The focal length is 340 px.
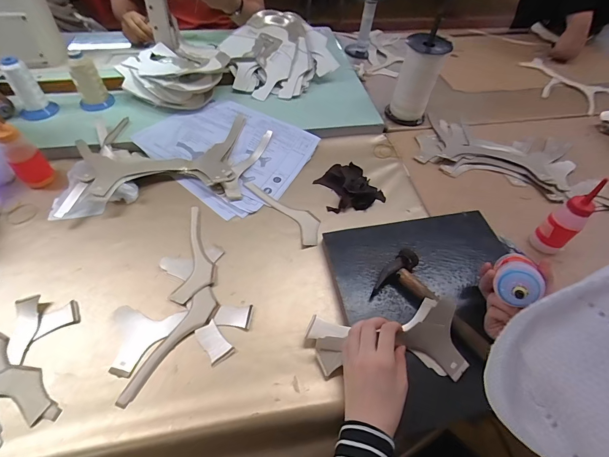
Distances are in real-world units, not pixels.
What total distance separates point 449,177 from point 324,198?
27.4 cm

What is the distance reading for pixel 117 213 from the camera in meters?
0.585

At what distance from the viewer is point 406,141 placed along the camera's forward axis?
0.761m

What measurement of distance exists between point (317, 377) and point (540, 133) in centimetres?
76.4

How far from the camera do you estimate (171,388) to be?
424mm

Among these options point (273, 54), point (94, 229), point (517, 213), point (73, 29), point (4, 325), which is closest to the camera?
point (4, 325)

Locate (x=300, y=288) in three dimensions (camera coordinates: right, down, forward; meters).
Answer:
(-0.006, 0.093, 0.520)

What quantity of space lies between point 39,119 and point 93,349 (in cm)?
54.3

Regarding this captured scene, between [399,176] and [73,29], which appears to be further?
[73,29]

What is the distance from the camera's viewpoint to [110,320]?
18.66 inches

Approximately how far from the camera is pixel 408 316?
476 mm

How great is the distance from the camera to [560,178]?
692 millimetres

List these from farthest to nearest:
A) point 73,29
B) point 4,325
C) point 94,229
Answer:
point 73,29, point 94,229, point 4,325

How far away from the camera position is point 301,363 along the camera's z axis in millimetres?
451

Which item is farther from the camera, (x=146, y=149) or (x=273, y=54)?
(x=273, y=54)

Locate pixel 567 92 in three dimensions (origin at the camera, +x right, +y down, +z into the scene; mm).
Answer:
(715, -370, 916)

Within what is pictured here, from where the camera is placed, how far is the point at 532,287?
1.302ft

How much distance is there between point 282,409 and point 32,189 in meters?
0.584

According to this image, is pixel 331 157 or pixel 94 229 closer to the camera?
pixel 94 229

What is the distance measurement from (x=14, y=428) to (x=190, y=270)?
26.5cm

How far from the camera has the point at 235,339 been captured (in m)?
0.467

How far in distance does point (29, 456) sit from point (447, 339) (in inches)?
20.01

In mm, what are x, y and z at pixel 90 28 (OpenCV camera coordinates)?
(-720, -674, 1131)
